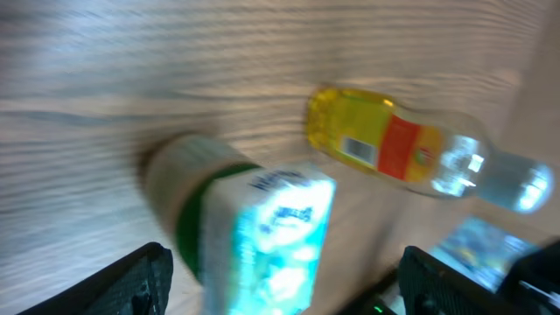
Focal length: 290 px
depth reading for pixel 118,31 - 14.6 cm
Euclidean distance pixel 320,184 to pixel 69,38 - 13.8 cm
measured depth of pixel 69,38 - 13.5 cm
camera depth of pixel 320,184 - 12.1 cm
